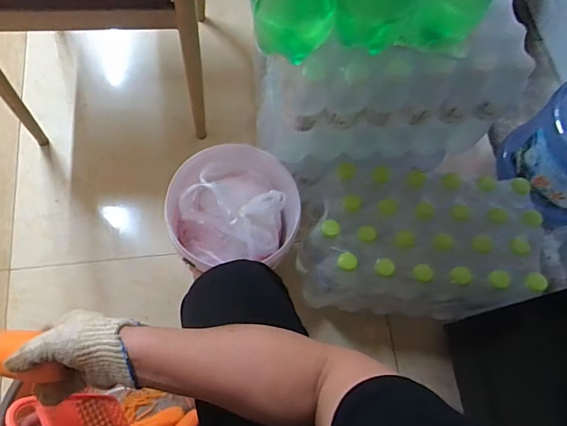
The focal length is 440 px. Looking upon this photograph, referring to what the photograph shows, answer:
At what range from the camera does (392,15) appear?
1.985ft

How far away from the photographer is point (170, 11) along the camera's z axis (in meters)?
0.713

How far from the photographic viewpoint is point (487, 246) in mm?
814

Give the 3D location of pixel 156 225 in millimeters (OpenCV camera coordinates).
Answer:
(-291, 28, 968)

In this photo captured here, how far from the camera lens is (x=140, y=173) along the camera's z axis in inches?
39.81

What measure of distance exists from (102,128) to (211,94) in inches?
15.43

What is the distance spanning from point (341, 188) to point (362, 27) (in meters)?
0.298

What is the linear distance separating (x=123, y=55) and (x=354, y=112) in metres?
0.740

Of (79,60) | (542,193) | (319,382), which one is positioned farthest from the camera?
(79,60)

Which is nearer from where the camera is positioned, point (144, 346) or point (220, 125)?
point (144, 346)

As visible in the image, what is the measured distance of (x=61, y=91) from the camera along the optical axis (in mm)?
1080

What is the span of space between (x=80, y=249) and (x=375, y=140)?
65.6 centimetres

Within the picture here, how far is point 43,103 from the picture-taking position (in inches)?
41.71

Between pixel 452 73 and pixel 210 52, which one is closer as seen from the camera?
pixel 452 73

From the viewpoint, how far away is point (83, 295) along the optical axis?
2.939 ft

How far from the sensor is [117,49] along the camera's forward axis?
114.1 cm

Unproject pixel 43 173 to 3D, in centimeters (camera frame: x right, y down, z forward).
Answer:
(-56.7, -9.3, 98.0)

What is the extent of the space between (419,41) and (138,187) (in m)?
0.659

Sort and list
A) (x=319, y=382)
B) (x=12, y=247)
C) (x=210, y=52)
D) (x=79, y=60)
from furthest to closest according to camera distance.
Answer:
(x=210, y=52) > (x=79, y=60) > (x=12, y=247) > (x=319, y=382)

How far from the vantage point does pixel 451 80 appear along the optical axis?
2.255 feet

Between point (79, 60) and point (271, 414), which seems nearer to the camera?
point (271, 414)

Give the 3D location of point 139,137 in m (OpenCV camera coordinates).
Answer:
(-0.356, -0.184, 1.051)

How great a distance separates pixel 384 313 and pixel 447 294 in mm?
176
